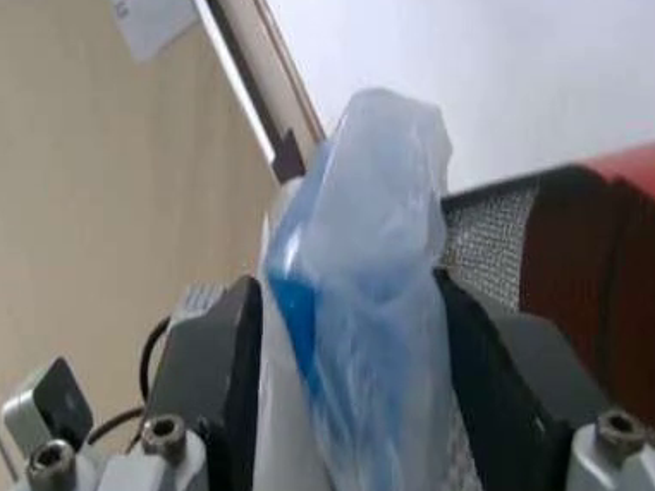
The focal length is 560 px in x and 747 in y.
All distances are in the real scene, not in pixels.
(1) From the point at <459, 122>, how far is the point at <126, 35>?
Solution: 1.93 metres
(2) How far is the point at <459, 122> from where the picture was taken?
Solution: 0.73 metres
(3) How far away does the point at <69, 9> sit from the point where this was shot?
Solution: 2.29 metres
